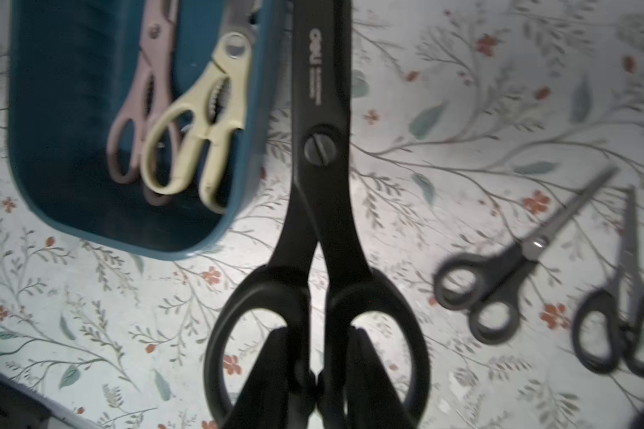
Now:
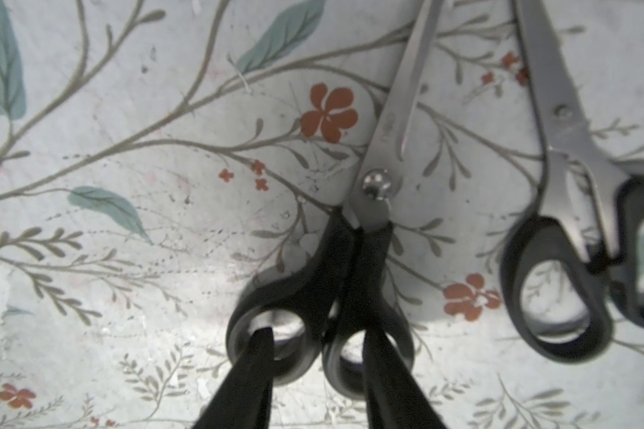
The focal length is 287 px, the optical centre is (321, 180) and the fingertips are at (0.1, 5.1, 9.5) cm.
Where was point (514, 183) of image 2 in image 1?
[598, 272]
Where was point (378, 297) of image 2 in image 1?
[516, 291]
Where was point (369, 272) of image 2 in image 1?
[518, 278]
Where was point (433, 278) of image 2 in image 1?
[543, 296]
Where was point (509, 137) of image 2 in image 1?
[604, 251]
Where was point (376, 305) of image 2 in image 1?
[515, 294]
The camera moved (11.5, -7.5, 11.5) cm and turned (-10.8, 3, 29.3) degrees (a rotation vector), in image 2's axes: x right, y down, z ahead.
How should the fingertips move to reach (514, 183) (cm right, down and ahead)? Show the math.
Match in image 1: (598, 272)
Lens distortion: small, but non-square pixels can throw off triangulation
Estimated depth ≈ 8.5 cm
Right of the camera = (x - centre x) × depth / focal length = (514 - 321) × 8.5 / 287 = 5.7 cm
Down from the camera = (y - centre y) × depth / focal length = (183 - 180) × 8.5 / 287 = 0.1 cm
Offset = (right, down, depth) - fingertips = (5.7, 0.1, 8.5) - (0.1, 5.1, 9.5) = (5.6, -5.0, -1.0) cm
Between the fingers? no
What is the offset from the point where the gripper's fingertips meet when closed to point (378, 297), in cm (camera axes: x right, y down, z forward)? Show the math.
Match in image 1: (516, 291)
Lens distortion: small
Corrected for the turn = (516, 291) rotated by (10.8, -3, -29.3) degrees = (506, 134)
Shift in y = 134 - 297 = -163 px
Pixels from centre = 134 - 180 = -46 px
Depth = (focal length × move down - pixels from centre × move ahead) / shift = (287 × (-7.5) - (-46) × 11.5) / (-163) = (-2152.5 - (-529)) / (-163) = -1623.5 / (-163) = 10.0 cm
Right of the camera ≈ 2.0 cm
Down from the camera ≈ 3.8 cm
Offset = (right, down, depth) - fingertips = (2.0, 3.8, 10.0) - (0.1, 5.1, 9.5) = (1.9, -1.3, 0.5) cm
Between the fingers? maybe
